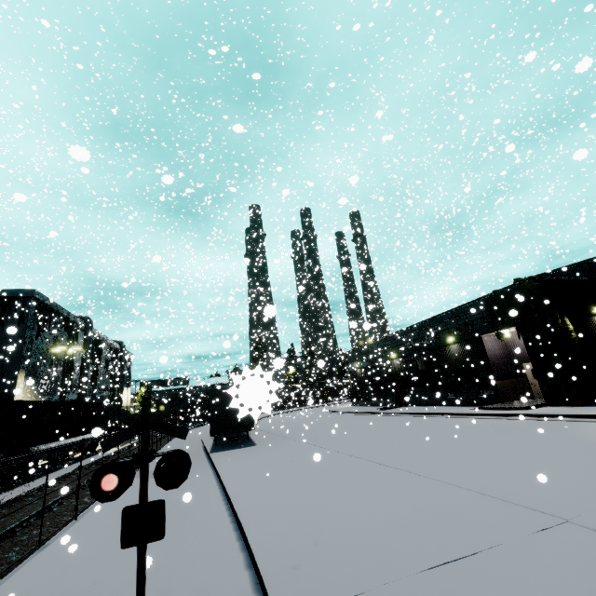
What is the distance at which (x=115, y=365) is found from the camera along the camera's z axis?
183 ft

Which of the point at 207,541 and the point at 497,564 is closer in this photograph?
the point at 497,564

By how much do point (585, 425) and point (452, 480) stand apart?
1065cm

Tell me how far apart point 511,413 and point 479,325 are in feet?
25.1

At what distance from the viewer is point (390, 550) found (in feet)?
15.8

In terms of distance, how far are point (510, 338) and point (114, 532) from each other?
26092 millimetres

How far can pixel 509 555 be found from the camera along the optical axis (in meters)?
4.30

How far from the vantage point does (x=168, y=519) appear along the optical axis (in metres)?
8.66

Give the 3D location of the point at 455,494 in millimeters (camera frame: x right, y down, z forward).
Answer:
(3555, 4436, 6711)

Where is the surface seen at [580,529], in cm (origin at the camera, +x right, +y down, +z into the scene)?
(450, 369, 475)

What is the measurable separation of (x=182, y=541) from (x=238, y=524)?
1419 millimetres

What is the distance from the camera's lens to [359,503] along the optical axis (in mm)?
6973

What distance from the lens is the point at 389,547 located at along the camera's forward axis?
493cm

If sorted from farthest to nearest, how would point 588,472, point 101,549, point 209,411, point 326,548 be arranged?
1. point 209,411
2. point 588,472
3. point 101,549
4. point 326,548

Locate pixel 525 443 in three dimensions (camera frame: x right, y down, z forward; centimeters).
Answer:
(873, 559, 1143)

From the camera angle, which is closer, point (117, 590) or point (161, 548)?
point (117, 590)

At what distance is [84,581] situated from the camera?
18.1 feet

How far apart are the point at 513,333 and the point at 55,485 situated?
29.5 meters

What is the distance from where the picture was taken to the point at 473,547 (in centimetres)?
461

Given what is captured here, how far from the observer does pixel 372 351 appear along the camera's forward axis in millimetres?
38938

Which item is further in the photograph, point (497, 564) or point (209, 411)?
point (209, 411)

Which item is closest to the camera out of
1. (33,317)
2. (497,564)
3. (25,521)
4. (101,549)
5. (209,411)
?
(497,564)

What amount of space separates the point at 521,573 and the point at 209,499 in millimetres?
9367
